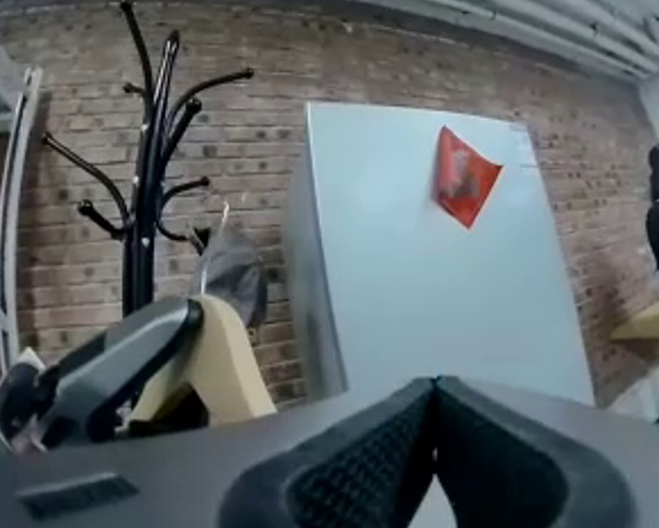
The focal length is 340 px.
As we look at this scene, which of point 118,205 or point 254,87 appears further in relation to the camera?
point 254,87

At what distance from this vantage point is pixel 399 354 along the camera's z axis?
20.26 inches

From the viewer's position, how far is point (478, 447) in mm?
83

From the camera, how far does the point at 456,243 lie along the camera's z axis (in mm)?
564

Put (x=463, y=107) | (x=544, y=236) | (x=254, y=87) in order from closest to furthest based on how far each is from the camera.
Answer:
(x=544, y=236) → (x=254, y=87) → (x=463, y=107)

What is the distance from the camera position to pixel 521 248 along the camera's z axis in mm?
593

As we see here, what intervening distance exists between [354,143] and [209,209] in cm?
69.3

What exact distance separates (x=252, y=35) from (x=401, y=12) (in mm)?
759

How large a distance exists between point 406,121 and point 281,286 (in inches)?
27.32

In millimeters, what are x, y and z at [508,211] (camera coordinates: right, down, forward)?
(344, -97, 599)

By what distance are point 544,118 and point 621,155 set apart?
0.801m

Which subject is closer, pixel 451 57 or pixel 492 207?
pixel 492 207

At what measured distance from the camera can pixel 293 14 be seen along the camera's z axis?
1261mm

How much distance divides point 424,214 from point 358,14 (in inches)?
51.43

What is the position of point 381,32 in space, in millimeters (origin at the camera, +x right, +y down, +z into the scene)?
(187, -1051, 1354)

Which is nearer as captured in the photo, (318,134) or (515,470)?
(515,470)

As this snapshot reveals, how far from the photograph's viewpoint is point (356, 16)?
1333 millimetres

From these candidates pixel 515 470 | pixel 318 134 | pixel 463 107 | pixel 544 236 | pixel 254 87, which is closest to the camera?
pixel 515 470

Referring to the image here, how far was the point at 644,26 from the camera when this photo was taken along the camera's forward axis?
5.105ft

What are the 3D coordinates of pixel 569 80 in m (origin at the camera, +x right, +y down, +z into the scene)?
(1.514, -1.196, 1.660)

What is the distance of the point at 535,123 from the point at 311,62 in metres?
1.211

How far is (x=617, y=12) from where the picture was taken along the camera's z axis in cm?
151.6

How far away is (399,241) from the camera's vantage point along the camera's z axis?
0.543 metres
